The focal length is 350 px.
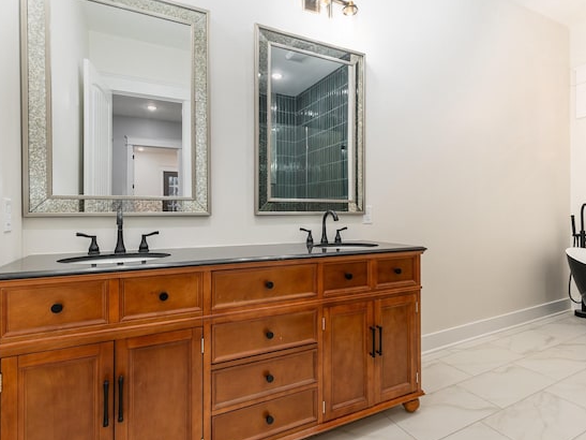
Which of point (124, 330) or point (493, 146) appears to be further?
point (493, 146)

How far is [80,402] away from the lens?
1.27m

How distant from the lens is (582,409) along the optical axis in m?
1.99

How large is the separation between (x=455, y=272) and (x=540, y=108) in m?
2.07

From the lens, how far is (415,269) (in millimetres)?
2035

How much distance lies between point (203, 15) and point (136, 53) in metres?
0.44

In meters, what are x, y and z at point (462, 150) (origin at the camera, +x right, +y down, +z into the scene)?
(1.50, -0.61, 3.03)

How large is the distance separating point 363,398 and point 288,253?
2.90 ft

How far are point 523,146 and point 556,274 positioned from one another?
151 cm

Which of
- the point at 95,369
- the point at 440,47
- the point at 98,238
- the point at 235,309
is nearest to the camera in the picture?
the point at 95,369

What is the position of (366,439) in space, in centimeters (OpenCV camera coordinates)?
(39, 114, 181)

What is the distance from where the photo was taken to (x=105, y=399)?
129 centimetres

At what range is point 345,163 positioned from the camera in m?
2.48

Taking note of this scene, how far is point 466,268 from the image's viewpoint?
3069mm

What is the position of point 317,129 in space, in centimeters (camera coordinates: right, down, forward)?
(17, -62, 238)

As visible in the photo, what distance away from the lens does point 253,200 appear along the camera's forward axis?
7.12 ft

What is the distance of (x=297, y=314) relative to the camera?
5.49ft

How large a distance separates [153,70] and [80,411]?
5.40ft

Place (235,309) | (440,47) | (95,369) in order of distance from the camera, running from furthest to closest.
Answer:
(440,47)
(235,309)
(95,369)

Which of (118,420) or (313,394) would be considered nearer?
(118,420)

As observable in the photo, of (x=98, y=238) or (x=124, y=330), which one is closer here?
(x=124, y=330)

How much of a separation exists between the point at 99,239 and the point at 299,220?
1161mm

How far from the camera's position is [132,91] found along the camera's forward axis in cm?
190
